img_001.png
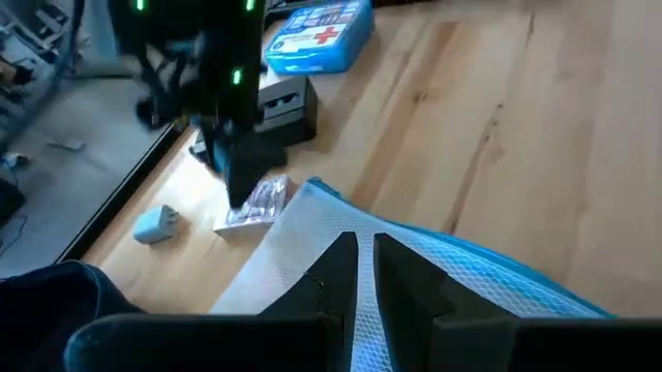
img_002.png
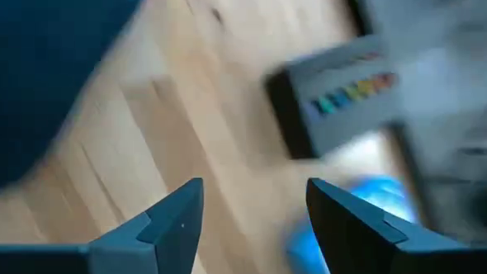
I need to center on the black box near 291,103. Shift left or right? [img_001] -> left
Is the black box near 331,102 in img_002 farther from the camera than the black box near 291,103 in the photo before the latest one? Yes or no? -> no
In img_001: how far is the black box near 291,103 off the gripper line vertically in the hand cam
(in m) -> up 0.009
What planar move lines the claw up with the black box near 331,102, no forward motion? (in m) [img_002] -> right 0.089, then up 0.001
